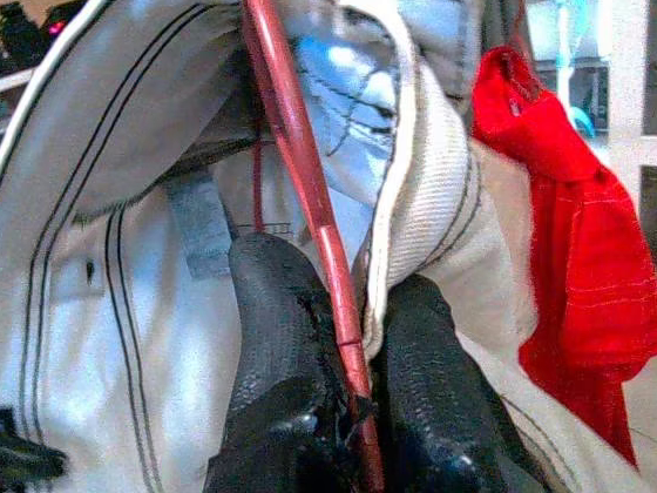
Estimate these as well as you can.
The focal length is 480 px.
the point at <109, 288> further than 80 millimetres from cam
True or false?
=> True.
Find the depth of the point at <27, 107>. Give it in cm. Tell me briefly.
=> In this image, the depth of the point at <27, 107> is roughly 10.9 centimetres.
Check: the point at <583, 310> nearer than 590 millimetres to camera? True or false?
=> True.
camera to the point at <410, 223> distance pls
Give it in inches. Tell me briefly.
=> The point at <410, 223> is at a depth of 3.1 inches.
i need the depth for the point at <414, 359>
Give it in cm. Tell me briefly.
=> The camera sees the point at <414, 359> at a depth of 6.5 centimetres.
